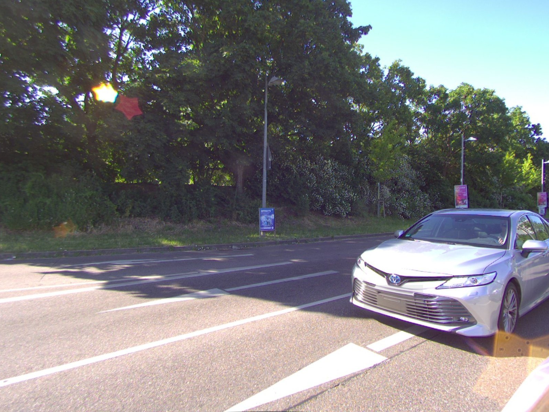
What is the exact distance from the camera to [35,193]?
474 inches

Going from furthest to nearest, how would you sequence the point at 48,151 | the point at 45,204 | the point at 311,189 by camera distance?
the point at 311,189
the point at 48,151
the point at 45,204

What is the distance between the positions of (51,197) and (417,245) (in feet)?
41.2

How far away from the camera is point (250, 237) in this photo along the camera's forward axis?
12959 mm

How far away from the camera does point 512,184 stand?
144ft

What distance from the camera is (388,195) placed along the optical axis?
24.7 m

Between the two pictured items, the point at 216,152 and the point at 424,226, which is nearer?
the point at 424,226

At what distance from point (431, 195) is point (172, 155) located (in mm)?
23429

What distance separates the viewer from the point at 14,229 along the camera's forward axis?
36.5ft

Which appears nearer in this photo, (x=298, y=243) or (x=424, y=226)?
(x=424, y=226)

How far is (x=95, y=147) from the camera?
17.2 m

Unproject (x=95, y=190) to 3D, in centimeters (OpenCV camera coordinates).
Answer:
(-704, -61, 1332)

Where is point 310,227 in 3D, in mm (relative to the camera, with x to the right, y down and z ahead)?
(1838, 1054, 17376)

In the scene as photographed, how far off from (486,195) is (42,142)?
136 feet

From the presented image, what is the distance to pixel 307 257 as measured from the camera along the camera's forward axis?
31.4 ft

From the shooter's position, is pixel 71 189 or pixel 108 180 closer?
pixel 71 189

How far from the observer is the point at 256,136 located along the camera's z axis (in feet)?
50.1

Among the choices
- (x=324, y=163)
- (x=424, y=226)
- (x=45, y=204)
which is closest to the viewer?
(x=424, y=226)

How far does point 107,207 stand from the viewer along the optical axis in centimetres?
1279

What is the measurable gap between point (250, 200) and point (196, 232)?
5.80 metres

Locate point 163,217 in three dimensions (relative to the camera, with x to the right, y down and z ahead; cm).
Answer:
(-468, 46, 1437)

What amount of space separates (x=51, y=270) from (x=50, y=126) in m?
9.73

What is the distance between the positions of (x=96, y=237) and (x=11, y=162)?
668 centimetres
